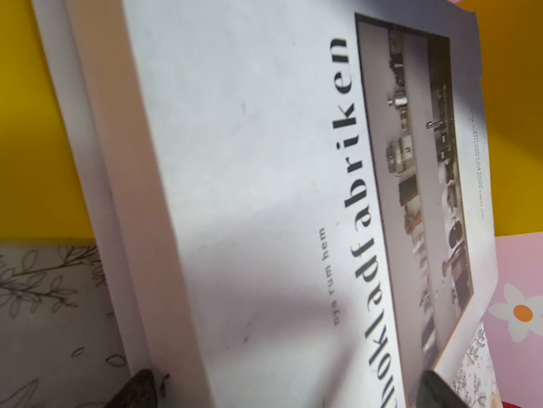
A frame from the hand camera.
the white book distance (gripper tips): 3.1 inches
